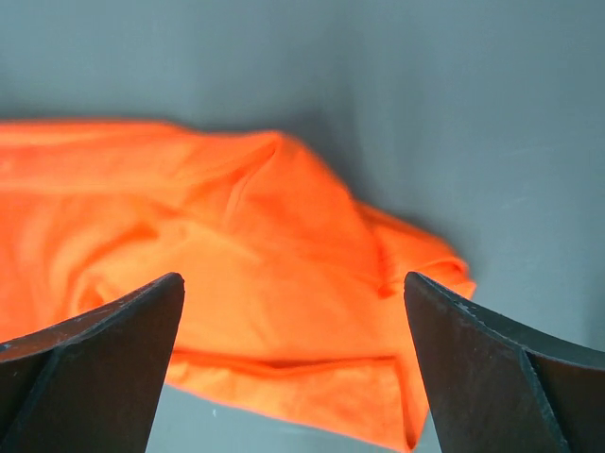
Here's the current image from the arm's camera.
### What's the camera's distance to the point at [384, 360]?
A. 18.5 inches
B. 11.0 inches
B. 11.0 inches

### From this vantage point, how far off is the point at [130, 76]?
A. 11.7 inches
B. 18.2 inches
A. 11.7 inches

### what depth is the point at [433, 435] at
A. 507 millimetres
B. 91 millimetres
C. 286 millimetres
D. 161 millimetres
C. 286 millimetres

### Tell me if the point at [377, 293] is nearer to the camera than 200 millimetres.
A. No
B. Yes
A. No

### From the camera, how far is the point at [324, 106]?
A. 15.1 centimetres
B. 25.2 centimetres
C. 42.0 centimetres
B. 25.2 centimetres

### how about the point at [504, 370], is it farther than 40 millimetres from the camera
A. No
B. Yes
B. Yes

